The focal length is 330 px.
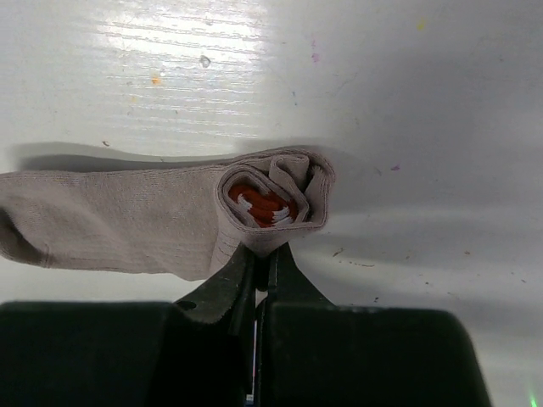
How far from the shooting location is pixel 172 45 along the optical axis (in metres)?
0.110

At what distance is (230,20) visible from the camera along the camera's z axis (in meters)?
0.103

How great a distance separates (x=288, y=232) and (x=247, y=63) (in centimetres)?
6.5

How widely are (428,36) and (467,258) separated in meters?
0.115

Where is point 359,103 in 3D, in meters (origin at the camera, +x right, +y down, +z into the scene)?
(0.028, -0.034, 0.116)

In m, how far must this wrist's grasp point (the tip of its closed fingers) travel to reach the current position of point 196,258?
0.056

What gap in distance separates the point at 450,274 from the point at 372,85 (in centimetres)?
11.9

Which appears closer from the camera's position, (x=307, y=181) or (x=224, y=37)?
(x=224, y=37)

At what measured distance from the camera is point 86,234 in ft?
0.599

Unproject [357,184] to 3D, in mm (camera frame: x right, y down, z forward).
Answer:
(34, -7, 142)

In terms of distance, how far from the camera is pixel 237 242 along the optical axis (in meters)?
0.153

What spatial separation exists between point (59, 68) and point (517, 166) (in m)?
0.175

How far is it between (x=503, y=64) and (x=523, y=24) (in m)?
0.011

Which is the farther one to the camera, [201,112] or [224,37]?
[201,112]

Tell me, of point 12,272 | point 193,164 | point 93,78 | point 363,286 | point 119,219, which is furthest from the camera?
point 12,272

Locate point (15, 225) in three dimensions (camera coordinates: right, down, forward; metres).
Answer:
(-0.143, 0.013, 0.180)

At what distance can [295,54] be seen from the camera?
0.107 meters

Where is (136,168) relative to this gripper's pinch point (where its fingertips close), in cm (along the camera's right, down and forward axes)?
(-6.0, -3.4, 0.4)

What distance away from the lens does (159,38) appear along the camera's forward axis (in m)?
0.109

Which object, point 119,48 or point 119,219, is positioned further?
point 119,219

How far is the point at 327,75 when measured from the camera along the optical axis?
11.1 centimetres

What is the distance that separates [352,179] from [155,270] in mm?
129

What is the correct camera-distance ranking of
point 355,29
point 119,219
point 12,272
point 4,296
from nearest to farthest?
point 355,29, point 119,219, point 12,272, point 4,296

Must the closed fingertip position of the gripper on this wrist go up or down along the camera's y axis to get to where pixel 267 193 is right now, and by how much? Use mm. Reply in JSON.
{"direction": "up", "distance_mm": 22}

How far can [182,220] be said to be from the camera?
169mm

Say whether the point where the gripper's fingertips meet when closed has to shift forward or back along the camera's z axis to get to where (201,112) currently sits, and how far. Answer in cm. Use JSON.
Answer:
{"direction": "back", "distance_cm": 2.2}

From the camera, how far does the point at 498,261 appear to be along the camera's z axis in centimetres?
16.6
